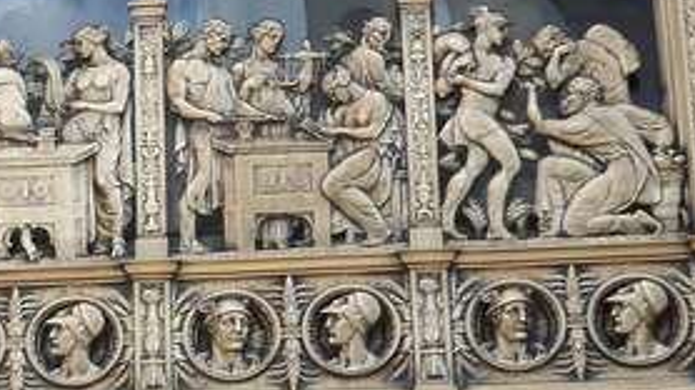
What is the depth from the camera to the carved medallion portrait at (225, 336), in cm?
1274.5
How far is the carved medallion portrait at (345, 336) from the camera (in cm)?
1123.1
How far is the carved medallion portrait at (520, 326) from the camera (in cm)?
1266.7
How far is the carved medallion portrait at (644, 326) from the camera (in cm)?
1263.4
